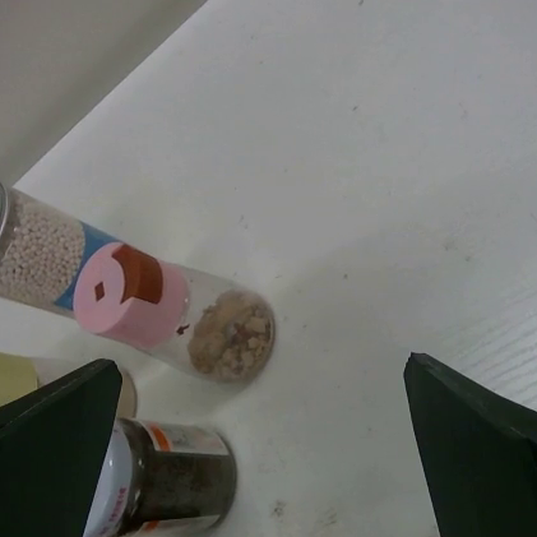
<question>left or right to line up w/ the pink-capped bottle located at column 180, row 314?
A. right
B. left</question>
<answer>B</answer>
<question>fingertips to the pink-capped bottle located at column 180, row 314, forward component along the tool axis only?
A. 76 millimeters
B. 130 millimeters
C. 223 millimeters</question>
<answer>A</answer>
